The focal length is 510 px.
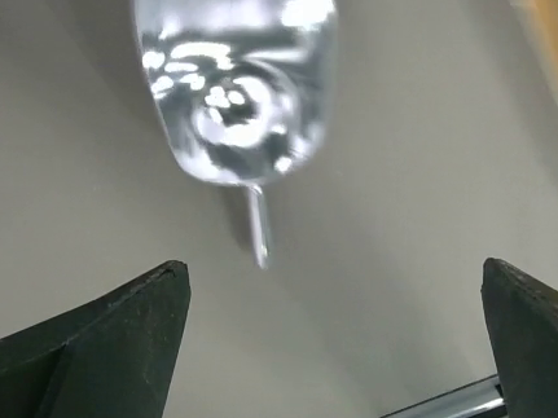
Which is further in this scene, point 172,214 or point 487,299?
point 172,214

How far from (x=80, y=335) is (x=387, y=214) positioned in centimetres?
20.6

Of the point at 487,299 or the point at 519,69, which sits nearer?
the point at 487,299

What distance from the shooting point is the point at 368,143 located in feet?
0.81

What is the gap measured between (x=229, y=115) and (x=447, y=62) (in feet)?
0.34

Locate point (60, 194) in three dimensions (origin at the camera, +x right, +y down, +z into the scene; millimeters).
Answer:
(-103, -7, 250)

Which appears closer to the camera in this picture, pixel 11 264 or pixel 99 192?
pixel 99 192

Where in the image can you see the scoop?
[233, 91]

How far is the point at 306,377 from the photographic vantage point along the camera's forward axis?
0.36 meters

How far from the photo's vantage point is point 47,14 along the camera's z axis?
0.654 feet

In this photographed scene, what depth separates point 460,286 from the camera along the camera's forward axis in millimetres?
317

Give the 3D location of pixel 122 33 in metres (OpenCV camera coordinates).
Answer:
(-0.061, -0.070, 0.206)

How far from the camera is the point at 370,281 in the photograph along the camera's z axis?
0.31 m

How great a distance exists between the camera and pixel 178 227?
0.878 ft

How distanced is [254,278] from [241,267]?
0.039 ft

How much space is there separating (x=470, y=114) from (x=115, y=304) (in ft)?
0.64

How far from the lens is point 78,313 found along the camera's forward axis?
0.346 feet

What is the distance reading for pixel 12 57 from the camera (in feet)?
0.68
